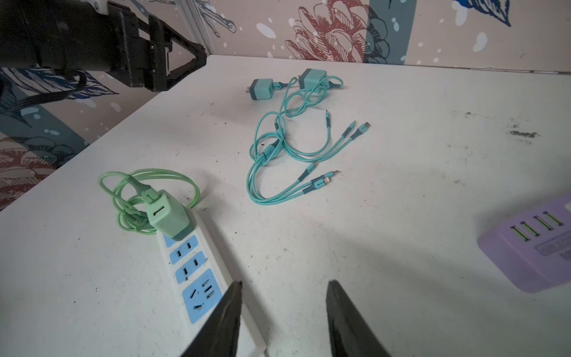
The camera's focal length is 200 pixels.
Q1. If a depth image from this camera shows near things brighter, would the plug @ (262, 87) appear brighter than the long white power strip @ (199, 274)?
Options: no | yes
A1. no

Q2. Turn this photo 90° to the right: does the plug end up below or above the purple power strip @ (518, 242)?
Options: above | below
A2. above

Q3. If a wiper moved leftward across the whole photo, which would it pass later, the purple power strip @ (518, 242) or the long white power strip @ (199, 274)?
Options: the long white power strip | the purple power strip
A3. the long white power strip

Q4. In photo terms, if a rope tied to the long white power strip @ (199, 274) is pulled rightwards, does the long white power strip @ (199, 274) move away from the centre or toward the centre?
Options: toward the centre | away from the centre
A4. toward the centre

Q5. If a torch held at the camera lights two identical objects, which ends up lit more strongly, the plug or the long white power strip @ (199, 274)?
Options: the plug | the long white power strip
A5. the long white power strip

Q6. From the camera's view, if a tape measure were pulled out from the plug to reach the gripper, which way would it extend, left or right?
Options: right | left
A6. right

